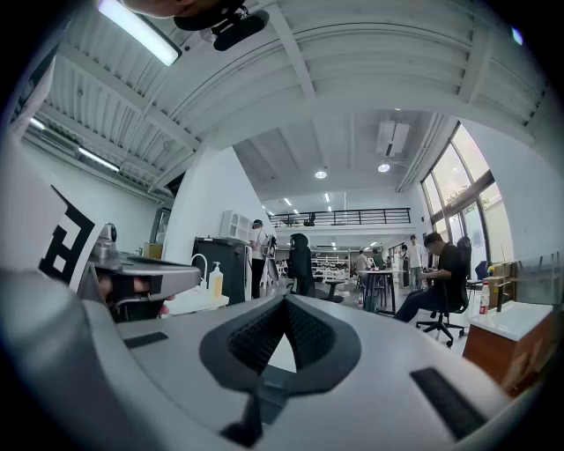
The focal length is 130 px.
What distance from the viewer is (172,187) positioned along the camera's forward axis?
8.921ft

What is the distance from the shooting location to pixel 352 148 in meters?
4.946

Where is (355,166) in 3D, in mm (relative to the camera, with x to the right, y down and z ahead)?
(3533, -3109, 5810)

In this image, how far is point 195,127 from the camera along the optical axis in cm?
150.7

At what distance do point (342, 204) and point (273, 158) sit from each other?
4.504 m

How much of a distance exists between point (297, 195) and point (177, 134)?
618.3 centimetres

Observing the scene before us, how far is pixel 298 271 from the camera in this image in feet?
4.951

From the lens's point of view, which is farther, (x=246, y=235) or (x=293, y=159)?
(x=293, y=159)

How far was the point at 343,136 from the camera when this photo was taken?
4.655m

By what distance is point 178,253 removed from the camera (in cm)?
124.7

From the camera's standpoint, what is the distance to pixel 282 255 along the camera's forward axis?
25.258ft

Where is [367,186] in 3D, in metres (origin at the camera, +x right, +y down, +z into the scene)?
(4.167, -2.109, 5.859)

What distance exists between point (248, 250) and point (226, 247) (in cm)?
37.1

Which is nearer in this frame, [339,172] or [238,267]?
[238,267]

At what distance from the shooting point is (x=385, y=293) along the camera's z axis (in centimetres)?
206.9

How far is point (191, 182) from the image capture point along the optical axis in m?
1.389

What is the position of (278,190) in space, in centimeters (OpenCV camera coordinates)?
(-38.0, -218.2, 751.4)

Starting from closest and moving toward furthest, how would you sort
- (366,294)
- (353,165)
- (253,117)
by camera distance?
(253,117)
(366,294)
(353,165)

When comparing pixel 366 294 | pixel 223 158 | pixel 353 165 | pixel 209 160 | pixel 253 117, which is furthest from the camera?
pixel 353 165

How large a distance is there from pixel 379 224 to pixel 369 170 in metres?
2.777

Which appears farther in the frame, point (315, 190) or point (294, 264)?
point (315, 190)

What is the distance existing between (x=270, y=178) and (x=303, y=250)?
6969 millimetres

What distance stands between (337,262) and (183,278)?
686.6 cm
